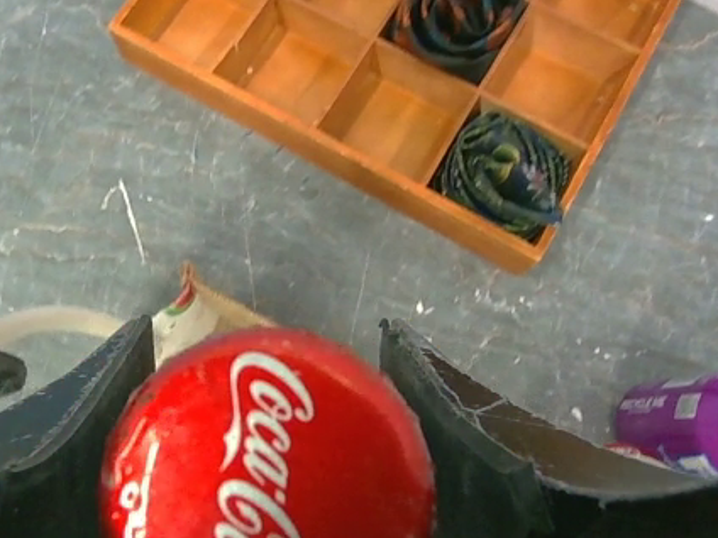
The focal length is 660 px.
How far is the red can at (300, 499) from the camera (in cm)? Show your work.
Real size ≈ 4.5 cm
Opposite edges: (99, 499), (434, 499)
Size in pixels = 434 - 99 = 335 px
Depth = focal length * real size / size in pixels = 660 * 4.5 / 335 = 8.9 cm
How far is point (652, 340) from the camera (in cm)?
45.5
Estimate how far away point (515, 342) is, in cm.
45.9
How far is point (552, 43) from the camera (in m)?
0.496
